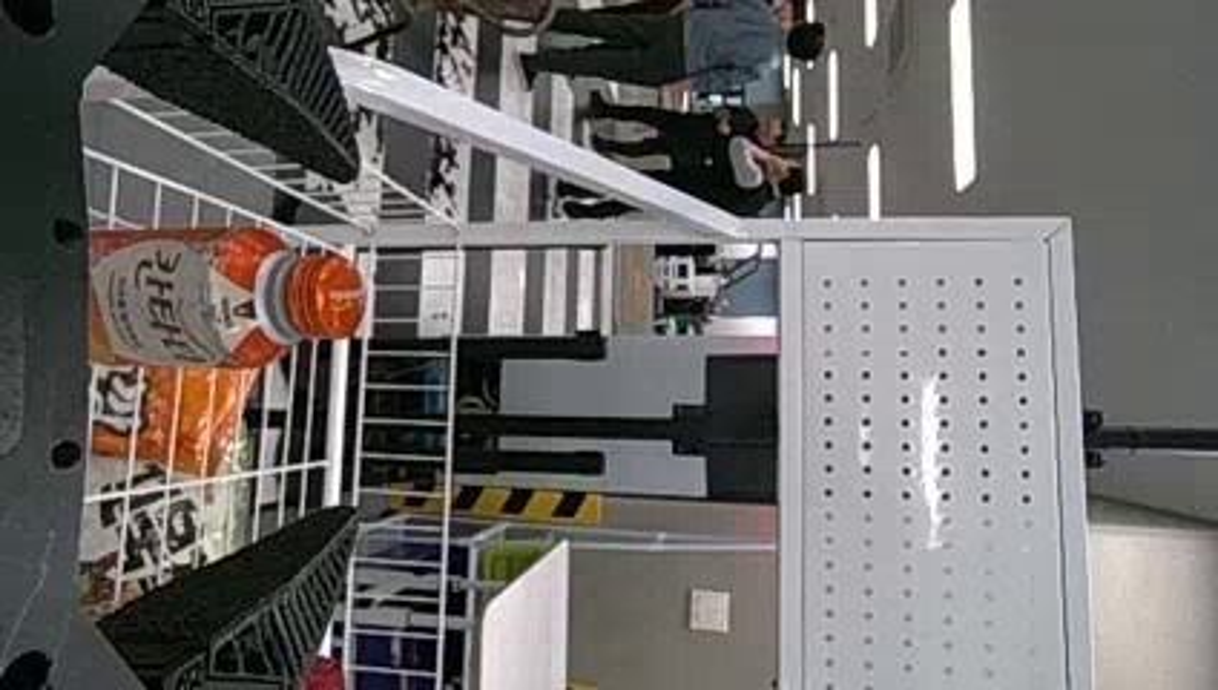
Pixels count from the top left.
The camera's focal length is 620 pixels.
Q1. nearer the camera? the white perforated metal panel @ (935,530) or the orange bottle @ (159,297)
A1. the orange bottle

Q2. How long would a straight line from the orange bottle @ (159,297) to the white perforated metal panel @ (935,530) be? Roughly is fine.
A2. 0.45 metres

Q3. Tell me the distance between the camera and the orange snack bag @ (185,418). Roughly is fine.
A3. 0.47 metres

